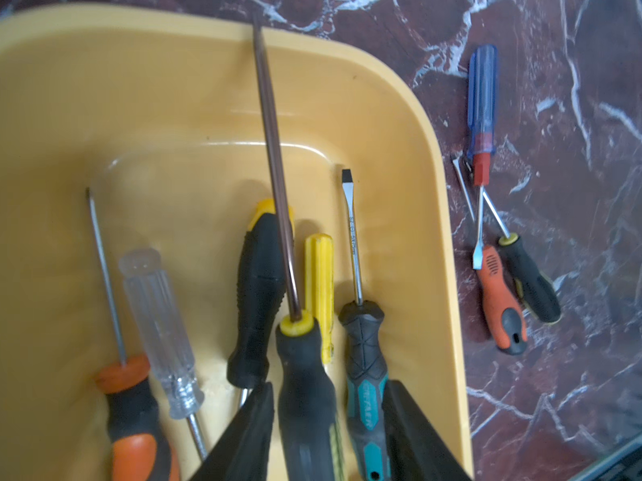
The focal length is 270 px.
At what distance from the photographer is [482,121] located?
0.679 ft

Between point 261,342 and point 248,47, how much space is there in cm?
11.5

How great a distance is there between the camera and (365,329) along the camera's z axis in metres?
0.15

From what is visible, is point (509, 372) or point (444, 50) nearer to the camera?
point (444, 50)

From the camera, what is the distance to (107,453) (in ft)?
0.37

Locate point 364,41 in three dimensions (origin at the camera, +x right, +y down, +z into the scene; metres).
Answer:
(0.030, -0.126, 0.182)

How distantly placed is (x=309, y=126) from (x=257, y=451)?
0.13 meters

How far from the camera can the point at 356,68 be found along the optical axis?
0.347ft

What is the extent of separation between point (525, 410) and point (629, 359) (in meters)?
0.21

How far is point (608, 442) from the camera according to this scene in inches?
12.25

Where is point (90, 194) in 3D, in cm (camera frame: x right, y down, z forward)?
(-10.0, -1.9, 12.0)

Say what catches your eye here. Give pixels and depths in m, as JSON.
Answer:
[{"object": "long screwdriver", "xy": [297, 329], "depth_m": 0.102}]

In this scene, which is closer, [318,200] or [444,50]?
[318,200]

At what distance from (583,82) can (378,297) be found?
0.34 m

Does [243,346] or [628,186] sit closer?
[243,346]

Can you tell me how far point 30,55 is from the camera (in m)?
0.07

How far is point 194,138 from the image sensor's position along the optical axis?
0.14 m

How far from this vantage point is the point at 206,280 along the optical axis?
14.0 centimetres
